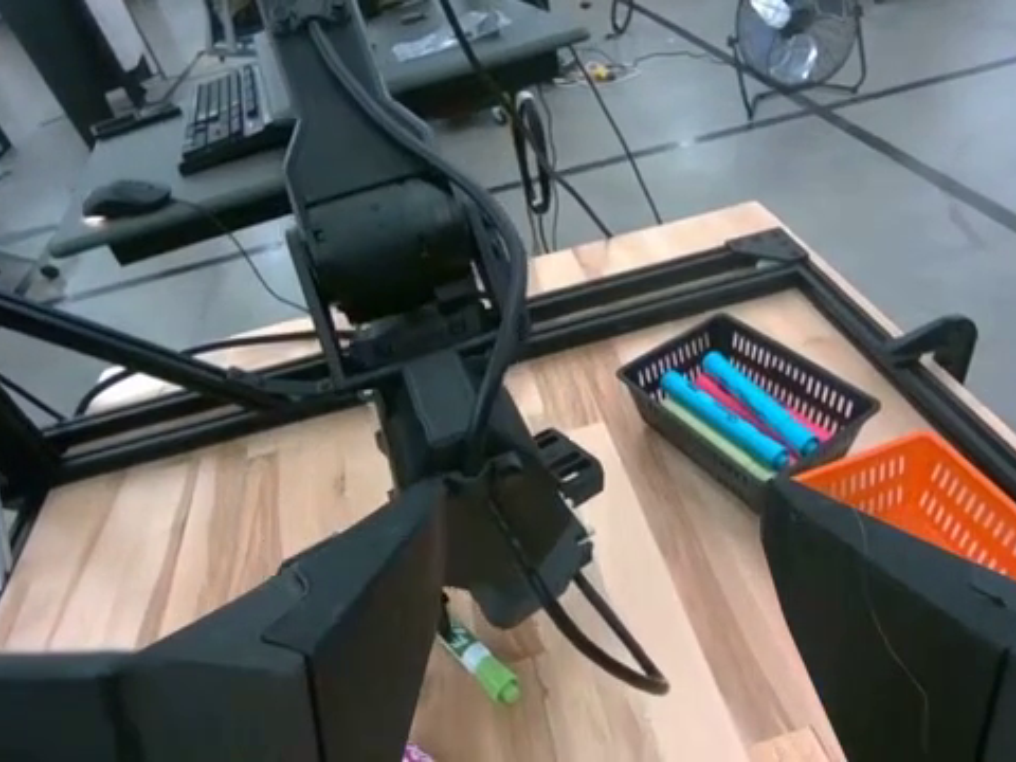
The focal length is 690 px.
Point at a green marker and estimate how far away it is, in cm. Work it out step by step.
Location: (496, 678)
Endpoints: (450, 634), (515, 700)
Size in pixels = √((515 − 450)² + (700 − 634)²) = 93 px
Physical size ≈ 5.7 cm
Depth = focal length × physical size ÷ size in pixels = 690 × 5.7 ÷ 93 = 42.3 cm
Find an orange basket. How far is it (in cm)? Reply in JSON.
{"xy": [909, 479], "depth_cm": 43.7}
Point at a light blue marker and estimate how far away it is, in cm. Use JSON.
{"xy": [744, 390], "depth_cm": 52.0}
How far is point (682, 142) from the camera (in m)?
2.98
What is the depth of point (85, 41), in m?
3.50
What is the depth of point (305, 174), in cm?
26.6
